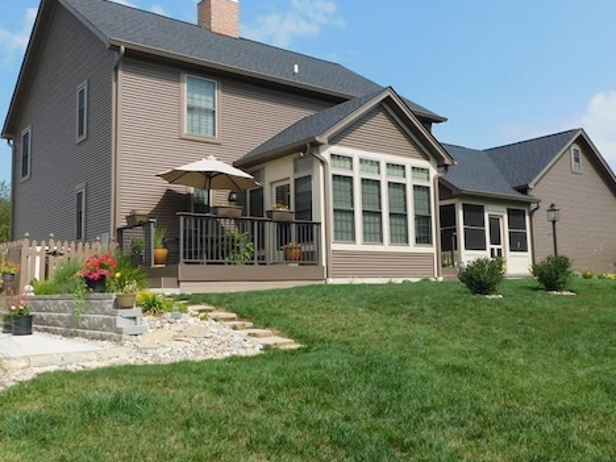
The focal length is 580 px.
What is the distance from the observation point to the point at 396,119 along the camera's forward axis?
1494cm

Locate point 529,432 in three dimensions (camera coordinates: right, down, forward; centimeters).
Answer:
(152, 138, 397)

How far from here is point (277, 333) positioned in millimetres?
8025

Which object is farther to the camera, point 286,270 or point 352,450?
point 286,270

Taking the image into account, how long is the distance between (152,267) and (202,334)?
4.65 meters

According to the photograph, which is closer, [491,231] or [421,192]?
[421,192]

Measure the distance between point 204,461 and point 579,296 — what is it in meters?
10.2

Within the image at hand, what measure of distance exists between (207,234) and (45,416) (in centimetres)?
907

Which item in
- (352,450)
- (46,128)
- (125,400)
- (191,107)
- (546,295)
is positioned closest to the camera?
(352,450)

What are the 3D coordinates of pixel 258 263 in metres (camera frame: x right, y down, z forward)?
(-1.07, 0.72, 12.71)

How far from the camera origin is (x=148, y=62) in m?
14.2

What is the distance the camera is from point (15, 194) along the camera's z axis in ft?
65.1

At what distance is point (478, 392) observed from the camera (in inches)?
193

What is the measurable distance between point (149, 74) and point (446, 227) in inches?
406

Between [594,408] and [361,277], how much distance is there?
31.2 ft

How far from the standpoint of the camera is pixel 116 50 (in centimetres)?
1367

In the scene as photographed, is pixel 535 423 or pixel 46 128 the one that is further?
pixel 46 128

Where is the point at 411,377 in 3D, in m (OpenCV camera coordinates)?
(0.93, 1.32, 5.25)

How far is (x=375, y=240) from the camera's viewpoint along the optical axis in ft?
47.3

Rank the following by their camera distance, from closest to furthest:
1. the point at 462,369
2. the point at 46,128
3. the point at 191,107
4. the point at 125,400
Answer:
the point at 125,400 → the point at 462,369 → the point at 191,107 → the point at 46,128

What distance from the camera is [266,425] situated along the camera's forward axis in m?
4.01

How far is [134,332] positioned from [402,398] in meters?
4.35

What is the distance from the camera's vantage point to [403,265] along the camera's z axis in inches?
589
